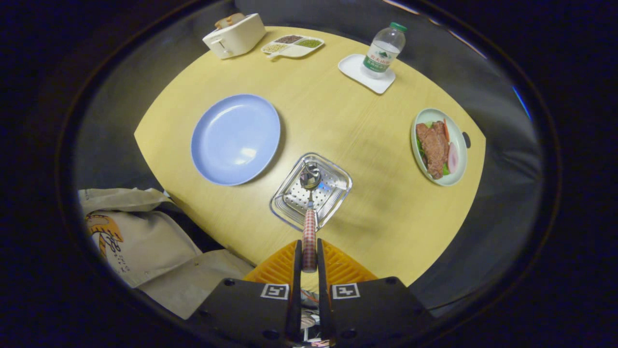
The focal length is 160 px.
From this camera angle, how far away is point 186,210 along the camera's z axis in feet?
1.01

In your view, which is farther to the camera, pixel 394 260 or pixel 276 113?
pixel 394 260

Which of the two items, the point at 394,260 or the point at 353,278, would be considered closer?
the point at 353,278

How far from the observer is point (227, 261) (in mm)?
263

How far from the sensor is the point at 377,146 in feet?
0.99

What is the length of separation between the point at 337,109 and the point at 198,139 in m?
0.32

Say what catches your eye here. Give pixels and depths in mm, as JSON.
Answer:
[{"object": "yellow counter", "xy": [338, 125], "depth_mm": 301}, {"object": "cutlery holder", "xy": [333, 193], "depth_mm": 294}]

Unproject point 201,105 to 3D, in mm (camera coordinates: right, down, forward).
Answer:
(-295, -228, 298)

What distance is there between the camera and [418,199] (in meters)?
0.31

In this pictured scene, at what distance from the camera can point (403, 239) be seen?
0.31 m

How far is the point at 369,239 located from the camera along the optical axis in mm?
311

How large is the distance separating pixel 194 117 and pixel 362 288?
485 millimetres

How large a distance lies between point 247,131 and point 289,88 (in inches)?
5.77

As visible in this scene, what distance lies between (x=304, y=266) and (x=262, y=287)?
0.05 m

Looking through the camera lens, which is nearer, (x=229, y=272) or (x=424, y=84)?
(x=229, y=272)

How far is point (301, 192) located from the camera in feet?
0.96

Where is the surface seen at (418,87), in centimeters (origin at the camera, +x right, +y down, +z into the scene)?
(30.4, -30.2, 29.3)

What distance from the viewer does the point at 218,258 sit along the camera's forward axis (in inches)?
10.04
